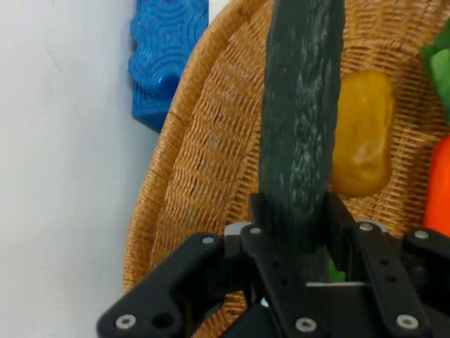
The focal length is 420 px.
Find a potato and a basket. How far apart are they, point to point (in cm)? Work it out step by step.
Potato: at (362, 134), depth ≈ 30.5 cm
Basket: at (204, 177), depth ≈ 37.0 cm
Difference in the image plane ≈ 12.0 cm
Depth difference = 37.0 - 30.5 = 6.5 cm
Straight-line distance = √(difference in the image plane² + depth difference²) = √(12.0² + 6.5²) = 13.6 cm
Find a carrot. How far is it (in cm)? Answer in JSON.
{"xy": [439, 186], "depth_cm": 29.4}
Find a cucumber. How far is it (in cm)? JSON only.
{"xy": [302, 127], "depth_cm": 17.1}
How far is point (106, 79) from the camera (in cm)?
53.6
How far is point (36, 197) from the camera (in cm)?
43.7
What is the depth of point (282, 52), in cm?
17.3
